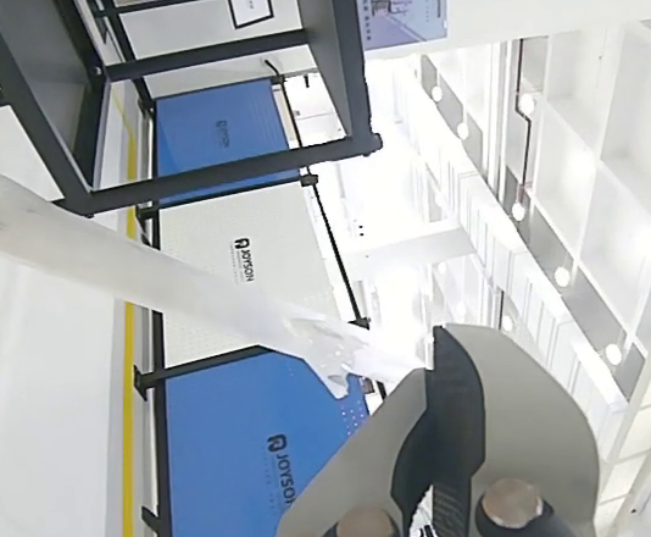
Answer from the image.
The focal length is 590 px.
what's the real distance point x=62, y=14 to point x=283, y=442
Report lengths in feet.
Roughly 6.6 ft.
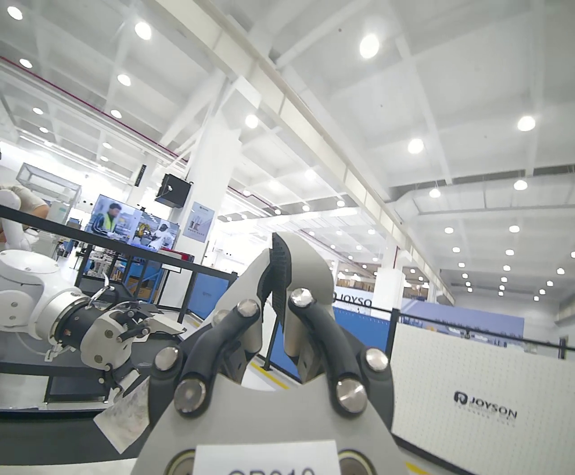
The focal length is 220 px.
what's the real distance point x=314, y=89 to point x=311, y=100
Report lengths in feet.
Roughly 0.6 ft.
